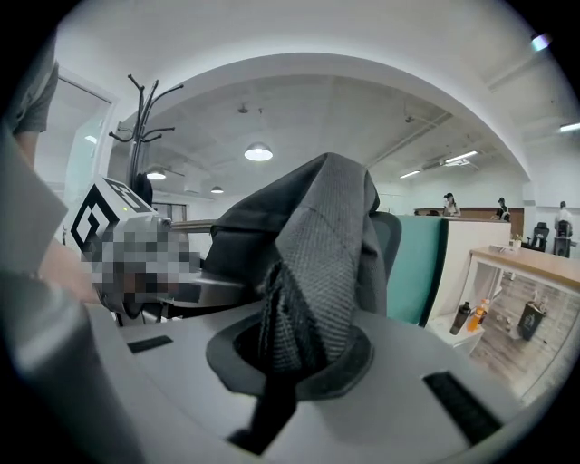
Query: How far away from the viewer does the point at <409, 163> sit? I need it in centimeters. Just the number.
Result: 385.0
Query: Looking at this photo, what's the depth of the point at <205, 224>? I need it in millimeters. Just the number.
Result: 675
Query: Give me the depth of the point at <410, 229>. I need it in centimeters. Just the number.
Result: 59.9
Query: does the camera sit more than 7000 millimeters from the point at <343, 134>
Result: no
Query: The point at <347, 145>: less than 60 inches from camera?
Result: no
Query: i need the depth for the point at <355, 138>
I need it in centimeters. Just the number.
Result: 331.7
